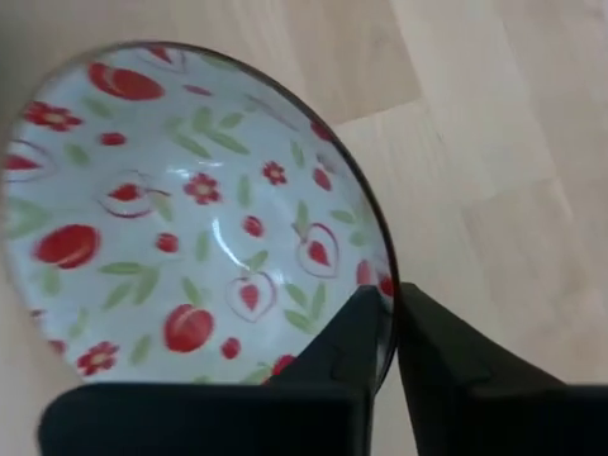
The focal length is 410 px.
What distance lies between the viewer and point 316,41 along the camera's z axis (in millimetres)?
183

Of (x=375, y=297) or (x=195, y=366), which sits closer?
(x=375, y=297)

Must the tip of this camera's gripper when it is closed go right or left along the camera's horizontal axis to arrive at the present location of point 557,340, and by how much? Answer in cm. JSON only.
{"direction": "right", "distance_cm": 8.9}

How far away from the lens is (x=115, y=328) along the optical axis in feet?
0.473

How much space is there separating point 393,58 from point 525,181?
0.264 ft

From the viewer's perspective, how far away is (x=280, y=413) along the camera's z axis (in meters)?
0.035

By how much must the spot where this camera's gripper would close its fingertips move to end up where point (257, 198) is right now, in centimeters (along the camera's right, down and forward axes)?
(-3.7, -3.0, 3.5)

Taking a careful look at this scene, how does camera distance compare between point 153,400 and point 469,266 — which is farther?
point 469,266

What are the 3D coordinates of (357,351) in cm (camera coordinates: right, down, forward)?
(0.9, 2.0, 6.7)

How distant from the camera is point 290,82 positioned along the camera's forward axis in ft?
0.599

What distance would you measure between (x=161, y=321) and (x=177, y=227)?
0.109 feet

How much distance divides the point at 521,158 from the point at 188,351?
0.517 ft

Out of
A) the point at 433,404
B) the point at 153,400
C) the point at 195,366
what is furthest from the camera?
the point at 195,366

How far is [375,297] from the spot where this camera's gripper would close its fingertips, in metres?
0.016

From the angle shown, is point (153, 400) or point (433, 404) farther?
point (433, 404)

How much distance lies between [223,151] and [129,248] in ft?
0.157

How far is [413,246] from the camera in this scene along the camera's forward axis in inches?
6.79

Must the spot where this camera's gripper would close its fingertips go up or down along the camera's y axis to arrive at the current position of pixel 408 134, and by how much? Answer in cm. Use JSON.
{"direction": "up", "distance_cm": 6.1}

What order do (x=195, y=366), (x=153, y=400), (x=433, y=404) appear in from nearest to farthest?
(x=153, y=400) → (x=433, y=404) → (x=195, y=366)

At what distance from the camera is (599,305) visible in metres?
0.165

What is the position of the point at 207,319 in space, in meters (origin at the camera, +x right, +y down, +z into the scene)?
(-0.034, 0.033, 0.148)

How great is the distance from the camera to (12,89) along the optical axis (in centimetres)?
19.1

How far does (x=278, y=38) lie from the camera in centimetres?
18.5

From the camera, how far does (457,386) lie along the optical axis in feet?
0.190

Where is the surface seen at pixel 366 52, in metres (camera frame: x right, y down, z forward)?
(0.028, -0.079, 0.181)

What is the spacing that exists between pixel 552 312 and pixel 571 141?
0.077m
